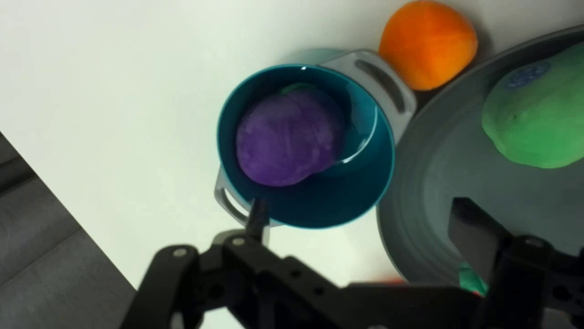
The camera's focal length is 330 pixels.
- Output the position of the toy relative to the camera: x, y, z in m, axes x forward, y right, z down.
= [0.218, -0.002, -0.018]
